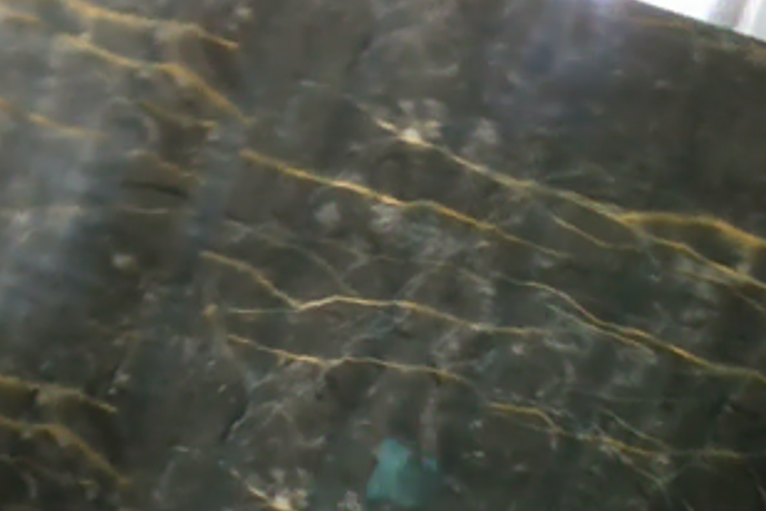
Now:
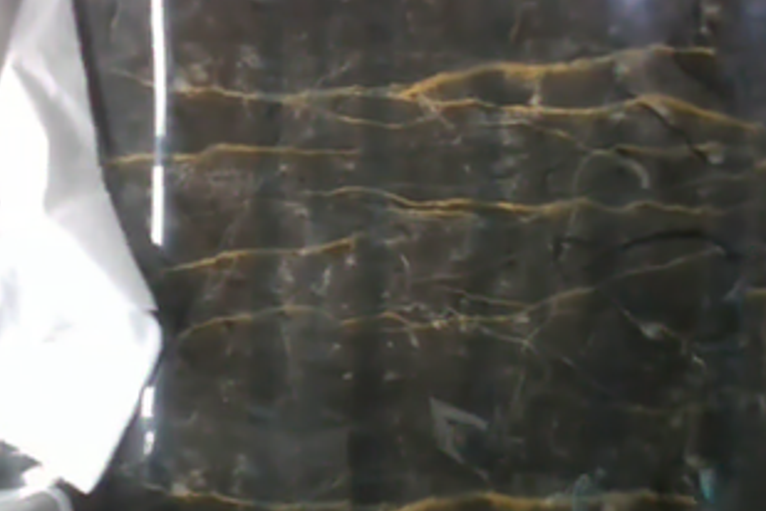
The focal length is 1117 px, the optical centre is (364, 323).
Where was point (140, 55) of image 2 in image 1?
out of view
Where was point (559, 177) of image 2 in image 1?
[86, 107]
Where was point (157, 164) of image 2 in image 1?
out of view
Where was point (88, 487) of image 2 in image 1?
out of view
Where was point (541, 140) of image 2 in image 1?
[81, 71]
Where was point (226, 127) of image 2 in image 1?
out of view
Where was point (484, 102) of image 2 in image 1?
[45, 22]
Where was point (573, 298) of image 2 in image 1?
[68, 214]
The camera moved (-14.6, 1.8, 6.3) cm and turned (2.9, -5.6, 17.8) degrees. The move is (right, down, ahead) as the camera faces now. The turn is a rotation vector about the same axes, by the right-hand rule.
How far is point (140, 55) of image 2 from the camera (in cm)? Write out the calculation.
Same point in image 1: out of view, so can't triangulate
Depth by eye ~ 40.7 cm
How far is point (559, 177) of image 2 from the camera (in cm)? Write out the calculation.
Same point in image 1: (86, 107)
Lens distortion: small
Without the rotation = (86, 107) rotated by (-2.9, 5.6, -17.8) degrees = (157, 244)
Parallax in x = 157 - 559 = -402 px
Pixels from centre = 157 - 364 = -207 px
Depth = (focal length * move right - pixels from centre * move ahead) / parallax = (1117 * (-14.6) - (-207) * 6.3) / (-402) = (-16308.2 - (-1304.1)) / (-402) = -15004.1 / (-402) = 37.3 cm
